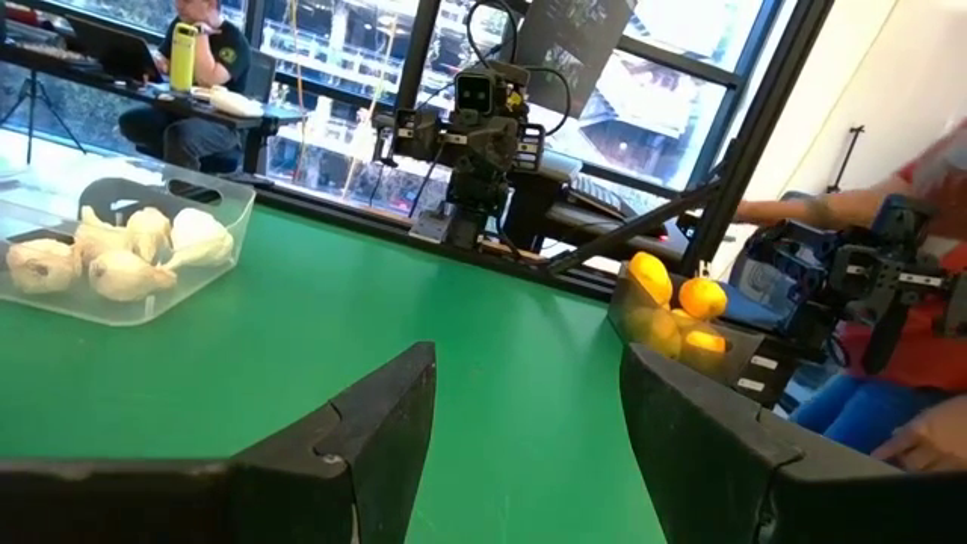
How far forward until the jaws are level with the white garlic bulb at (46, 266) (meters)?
0.238

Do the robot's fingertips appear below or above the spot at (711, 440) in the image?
above

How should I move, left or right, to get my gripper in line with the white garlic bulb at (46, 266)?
left

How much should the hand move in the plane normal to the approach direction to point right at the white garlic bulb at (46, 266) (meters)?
0.335 to the left, 0.058 down

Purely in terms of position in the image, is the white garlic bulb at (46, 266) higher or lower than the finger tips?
higher

